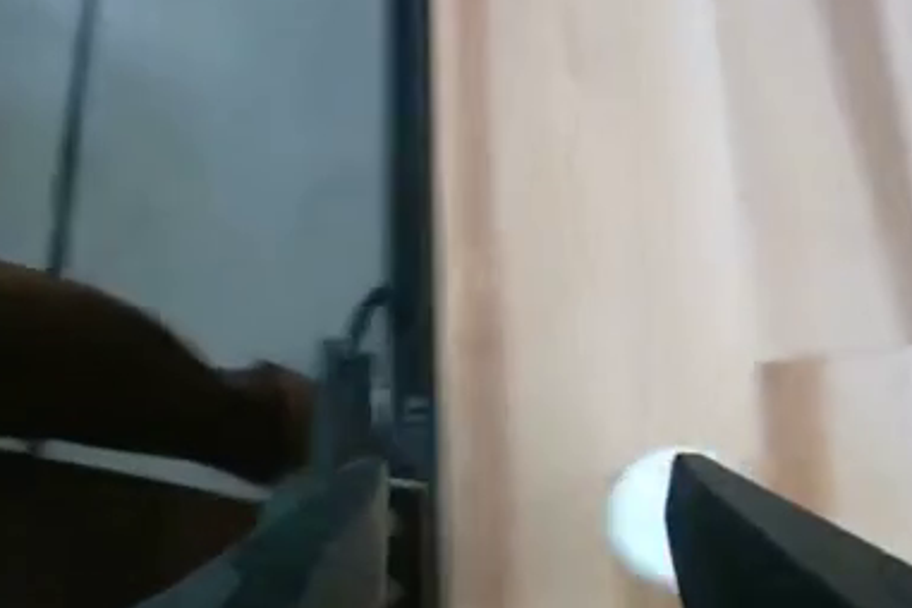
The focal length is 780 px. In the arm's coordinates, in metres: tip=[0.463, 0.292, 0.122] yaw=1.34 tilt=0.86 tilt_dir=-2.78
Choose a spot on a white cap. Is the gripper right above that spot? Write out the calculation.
White cap: at (635, 518)
Going straight down, the gripper lands at: (739, 544)
Gap right in the picture ≈ -0.005 m
Gap up in the picture ≈ 0.001 m
Picture right, in the arm's axes = (cos(yaw), sin(yaw)) = (cos(1.34), sin(1.34)) = (0.229, 0.973)
Picture up, in the arm's axes = (-sin(yaw), cos(yaw)) = (-0.973, 0.229)
Move = gap right * picture right + gap up * picture up = -0.005 * (0.229, 0.973) + 0.001 * (-0.973, 0.229) = (-0.002, -0.005) m
Target = tip + move = (0.463, 0.292) + (-0.002, -0.005) = (0.461, 0.287) m
Length of the move = sqrt((-0.002)^2 + (-0.005)^2) = 0.005 m
Lined up (within 0.02 m)? 0.005 < 0.02, so yes
